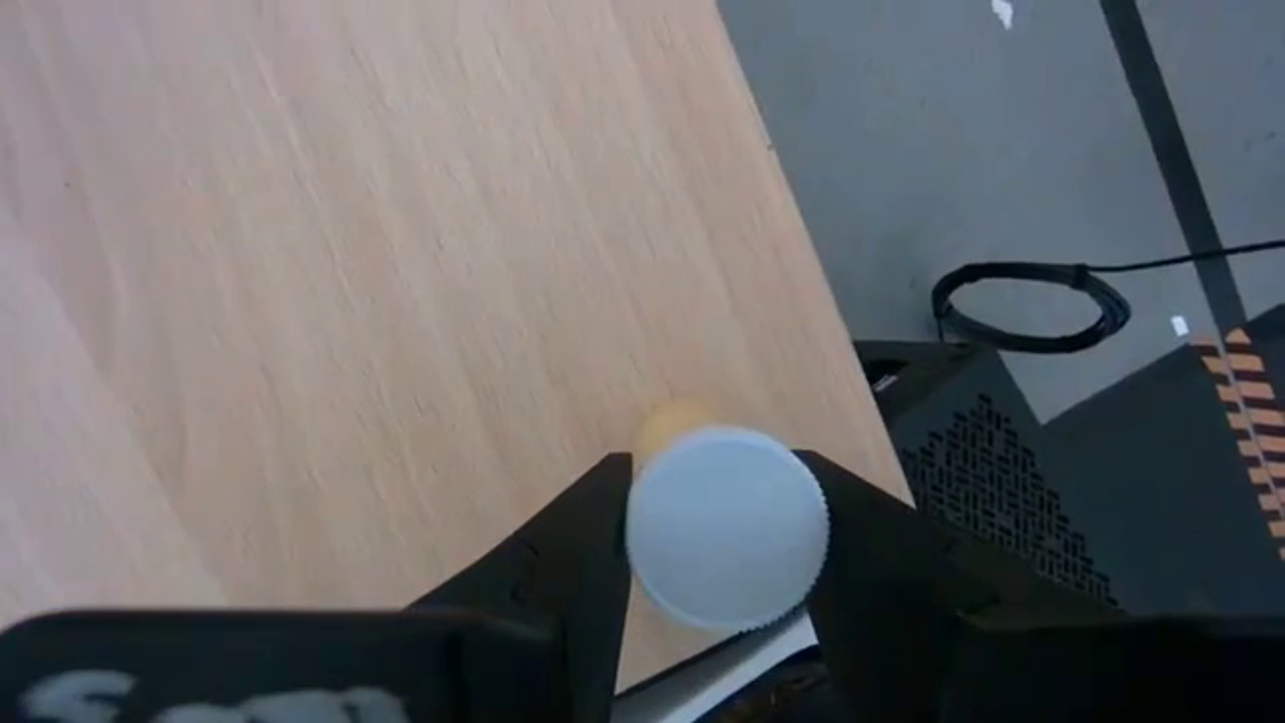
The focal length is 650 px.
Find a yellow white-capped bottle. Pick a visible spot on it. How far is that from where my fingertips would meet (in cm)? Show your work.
Where the fingertips would meet: pixel (708, 476), depth ≈ 10.9 cm
Yellow white-capped bottle: pixel (725, 527), depth ≈ 8.2 cm
Forward = object depth - fingertip depth = 8.2 - 10.9 = -2.7 cm
Right of the fingertips ≈ 0.0 cm
Down from the fingertips ≈ 0.2 cm
Straight-line distance = √(forward² + right² + down²) = √((-2.7)² + 0.0² + 0.2²) = 2.7 cm
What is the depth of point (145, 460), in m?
0.132
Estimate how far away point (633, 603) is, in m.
0.148
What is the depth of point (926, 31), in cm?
119.7
